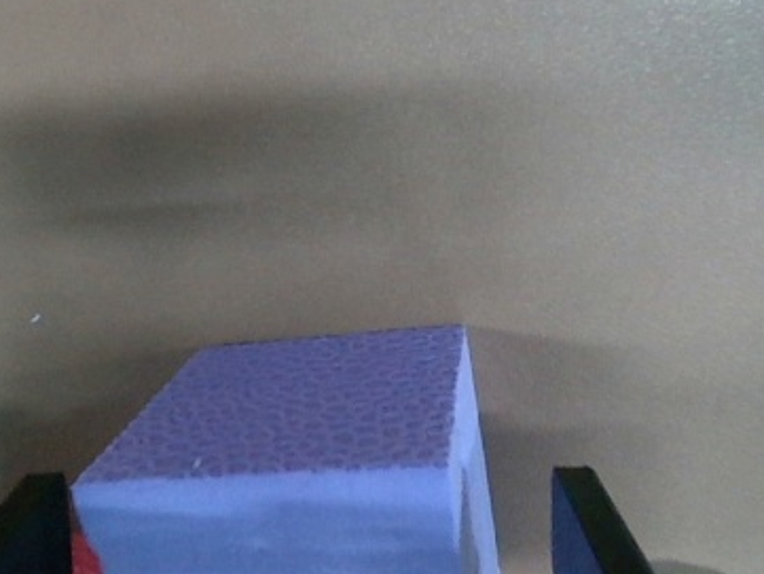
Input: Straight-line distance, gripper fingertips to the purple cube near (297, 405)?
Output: ~2.7 cm
